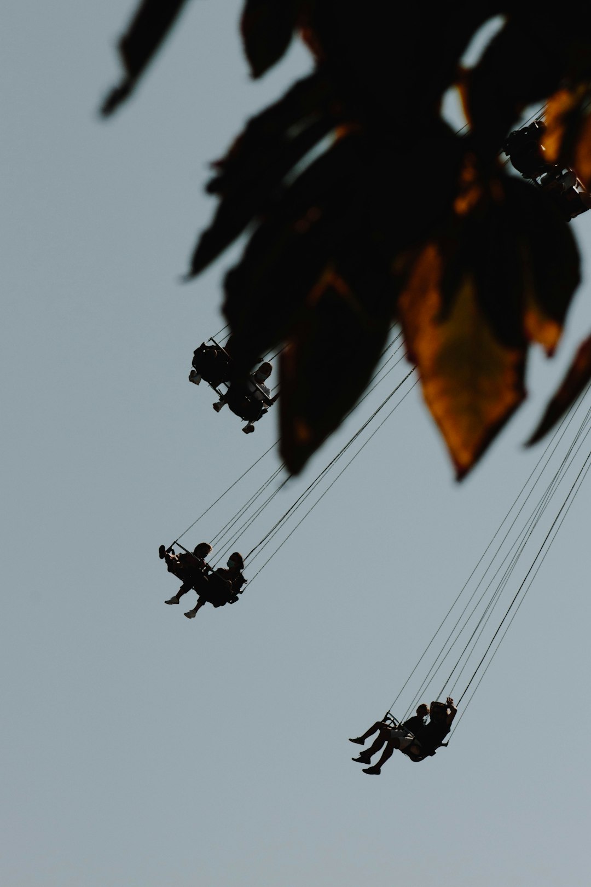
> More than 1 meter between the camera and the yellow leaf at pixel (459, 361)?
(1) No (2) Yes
1
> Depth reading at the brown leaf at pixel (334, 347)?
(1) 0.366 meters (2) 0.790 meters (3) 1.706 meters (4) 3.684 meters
2
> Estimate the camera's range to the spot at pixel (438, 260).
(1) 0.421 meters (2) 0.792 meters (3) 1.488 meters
2
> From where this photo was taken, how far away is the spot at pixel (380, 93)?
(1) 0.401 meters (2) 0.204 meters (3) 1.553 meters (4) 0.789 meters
4
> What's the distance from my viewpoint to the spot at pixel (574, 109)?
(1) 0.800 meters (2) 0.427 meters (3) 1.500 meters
1
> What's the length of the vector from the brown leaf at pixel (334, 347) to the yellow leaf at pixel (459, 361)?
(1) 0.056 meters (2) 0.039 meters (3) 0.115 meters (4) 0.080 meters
1
